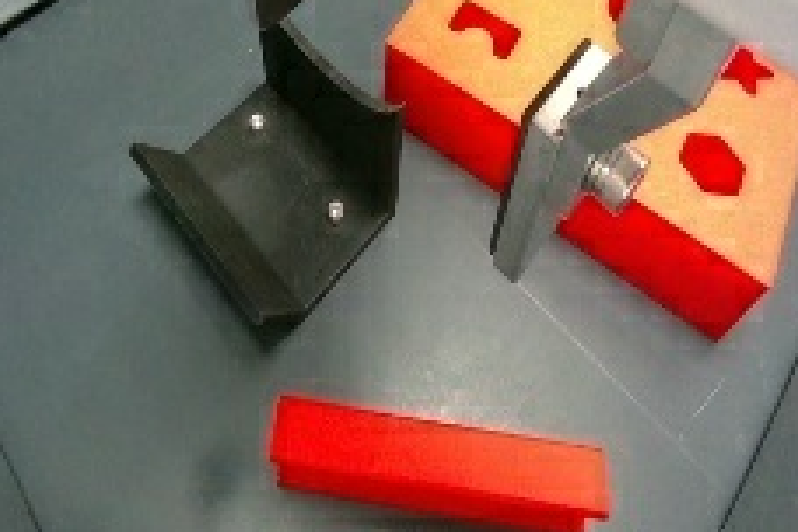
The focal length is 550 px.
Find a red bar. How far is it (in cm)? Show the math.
Position in the image: (505, 477)
Edge pixels: (275, 441), (606, 495)
Size in pixels = √((606 - 275)² + (495 - 441)²) = 335 px
Real size ≈ 14.6 cm
Distance from the camera = focal length · real size / size in pixels = 550 · 14.6 / 335 = 24.0 cm
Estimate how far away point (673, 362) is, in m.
0.30
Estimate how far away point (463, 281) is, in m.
0.32
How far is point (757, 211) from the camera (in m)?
0.29
